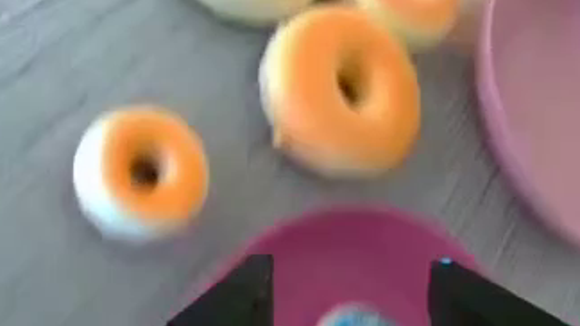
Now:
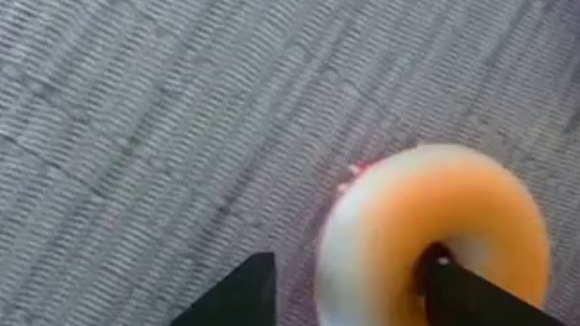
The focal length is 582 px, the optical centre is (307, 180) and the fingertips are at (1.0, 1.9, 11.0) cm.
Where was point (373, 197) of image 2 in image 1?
[101, 130]
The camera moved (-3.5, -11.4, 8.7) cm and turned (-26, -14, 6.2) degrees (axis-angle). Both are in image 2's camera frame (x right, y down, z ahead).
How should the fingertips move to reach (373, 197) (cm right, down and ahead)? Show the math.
In image 1: (101, 130)
Lens distortion: small
With the camera's turn undone = (101, 130) rotated by (26, 14, -6.2) degrees = (215, -138)
Disparity in y = -138 - 197 = -335 px
Pixels from centre = -138 - 180 = -318 px
Depth = (focal length · move down - pixels from centre · move ahead) / disparity = (582 · (-11.4) - (-318) · 8.7) / (-335) = (-6634.8 - (-2766.6)) / (-335) = -3868.2 / (-335) = 11.5 cm
Right of the camera = (x - centre x) · depth / focal length = (373 - 307) · 11.5 / 582 = 1.3 cm
Down from the camera = (y - centre y) · depth / focal length = (197 - 180) · 11.5 / 582 = 0.3 cm
Offset = (right, down, depth) - fingertips = (1.3, 0.3, 11.5) - (1.0, 1.9, 11.0) = (0.3, -1.6, 0.5) cm
Between the fingers? maybe
